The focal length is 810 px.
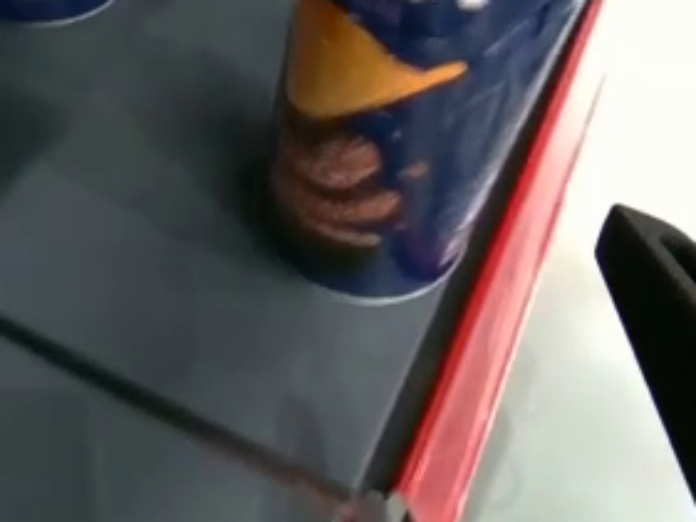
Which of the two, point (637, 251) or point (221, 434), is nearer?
point (637, 251)

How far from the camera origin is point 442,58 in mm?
165

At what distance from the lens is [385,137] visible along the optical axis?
0.186 metres

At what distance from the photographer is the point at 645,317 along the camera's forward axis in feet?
0.392

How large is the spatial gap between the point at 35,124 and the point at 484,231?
0.150m

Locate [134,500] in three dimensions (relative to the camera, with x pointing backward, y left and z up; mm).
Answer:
(-197, 53, -60)

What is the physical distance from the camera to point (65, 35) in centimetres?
28.2

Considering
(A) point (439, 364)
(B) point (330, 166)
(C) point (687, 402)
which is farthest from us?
(A) point (439, 364)

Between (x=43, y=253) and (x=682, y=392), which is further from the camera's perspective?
(x=43, y=253)

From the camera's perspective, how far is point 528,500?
1130 millimetres

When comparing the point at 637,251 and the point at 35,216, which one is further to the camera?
the point at 35,216

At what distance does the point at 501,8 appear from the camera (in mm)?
155

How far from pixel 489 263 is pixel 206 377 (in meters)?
0.096

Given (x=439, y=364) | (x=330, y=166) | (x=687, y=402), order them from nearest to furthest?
1. (x=687, y=402)
2. (x=330, y=166)
3. (x=439, y=364)

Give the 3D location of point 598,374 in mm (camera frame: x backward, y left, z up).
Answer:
(-1258, -359, -169)

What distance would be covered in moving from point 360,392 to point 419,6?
4.26 inches

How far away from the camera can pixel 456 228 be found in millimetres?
229

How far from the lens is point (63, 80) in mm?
270

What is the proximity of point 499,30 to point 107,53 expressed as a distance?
16.8 cm

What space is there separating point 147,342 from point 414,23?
0.115m

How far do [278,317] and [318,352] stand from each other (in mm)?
15

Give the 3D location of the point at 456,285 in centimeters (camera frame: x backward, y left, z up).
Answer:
(-25.3, -3.1, -0.8)

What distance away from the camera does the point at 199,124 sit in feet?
0.881
